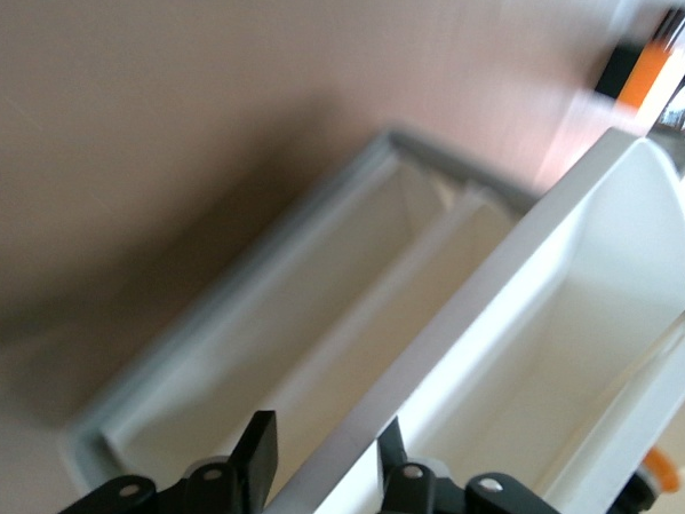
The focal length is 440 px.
Comparing the point at (357, 142) and the point at (343, 433), the smaller distance from the camera belongs to the point at (343, 433).
The camera is separated from the point at (342, 202) by 0.296 m.
Along the camera's viewing axis, the point at (308, 428) is 0.236 m out.
Measured from the camera, the point at (595, 397) is 0.291 m away.
